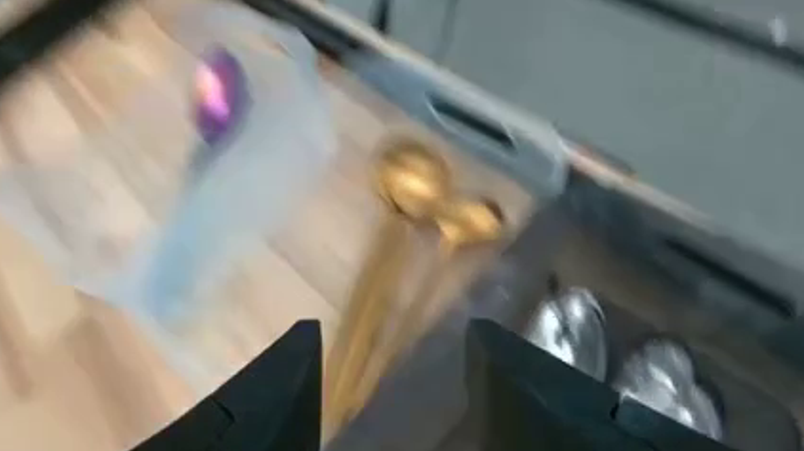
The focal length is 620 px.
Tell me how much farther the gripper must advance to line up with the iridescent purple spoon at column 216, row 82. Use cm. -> 35 centimeters.
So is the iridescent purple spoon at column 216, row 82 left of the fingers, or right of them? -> Left.
